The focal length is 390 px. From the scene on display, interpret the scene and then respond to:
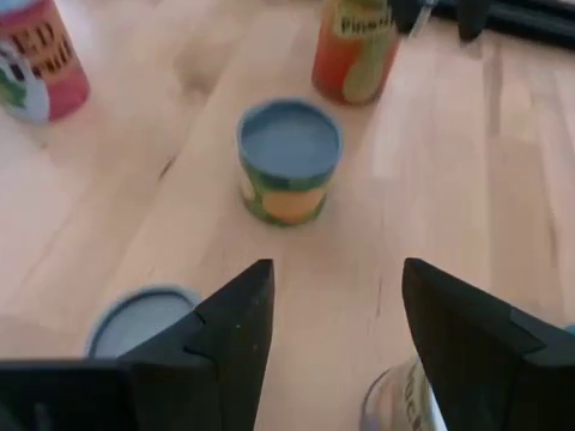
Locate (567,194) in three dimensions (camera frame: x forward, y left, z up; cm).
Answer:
(30.0, -22.6, 1.7)

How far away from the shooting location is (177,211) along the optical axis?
0.870 feet

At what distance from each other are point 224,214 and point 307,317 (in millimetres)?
89

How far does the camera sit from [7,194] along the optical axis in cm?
26.3

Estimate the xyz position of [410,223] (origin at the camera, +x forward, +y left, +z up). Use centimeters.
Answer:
(27.4, -8.8, -0.6)

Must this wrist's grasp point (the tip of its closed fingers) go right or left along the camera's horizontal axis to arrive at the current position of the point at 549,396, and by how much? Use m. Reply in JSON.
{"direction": "right", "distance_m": 0.020}

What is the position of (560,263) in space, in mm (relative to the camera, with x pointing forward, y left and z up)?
(265, -195, -35)

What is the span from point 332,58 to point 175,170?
0.486ft

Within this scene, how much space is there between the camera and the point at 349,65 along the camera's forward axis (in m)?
0.299

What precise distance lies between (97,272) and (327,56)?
0.743 ft

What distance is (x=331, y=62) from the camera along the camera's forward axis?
307 mm

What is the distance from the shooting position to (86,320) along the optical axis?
8.77 inches

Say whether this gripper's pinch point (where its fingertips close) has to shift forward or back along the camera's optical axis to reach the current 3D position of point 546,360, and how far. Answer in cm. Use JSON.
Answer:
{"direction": "back", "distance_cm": 5.4}

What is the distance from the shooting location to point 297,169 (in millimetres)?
227

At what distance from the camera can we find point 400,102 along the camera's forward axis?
1.123 ft

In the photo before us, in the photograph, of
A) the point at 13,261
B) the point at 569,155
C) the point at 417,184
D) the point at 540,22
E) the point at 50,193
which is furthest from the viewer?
the point at 540,22

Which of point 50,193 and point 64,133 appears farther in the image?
point 64,133

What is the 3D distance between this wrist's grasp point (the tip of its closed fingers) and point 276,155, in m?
0.137

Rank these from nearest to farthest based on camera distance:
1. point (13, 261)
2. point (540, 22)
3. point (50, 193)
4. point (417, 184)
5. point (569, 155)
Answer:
point (13, 261), point (50, 193), point (417, 184), point (569, 155), point (540, 22)

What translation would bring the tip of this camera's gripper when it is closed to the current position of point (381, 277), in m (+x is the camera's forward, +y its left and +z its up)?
(0.142, -0.045, -0.022)

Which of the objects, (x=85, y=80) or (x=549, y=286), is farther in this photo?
(x=85, y=80)

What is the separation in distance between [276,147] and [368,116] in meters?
0.129

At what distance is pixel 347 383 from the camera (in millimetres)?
214

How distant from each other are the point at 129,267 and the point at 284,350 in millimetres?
106

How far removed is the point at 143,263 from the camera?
0.243 metres

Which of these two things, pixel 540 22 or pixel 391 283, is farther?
pixel 540 22

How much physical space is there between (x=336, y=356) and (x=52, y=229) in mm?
192
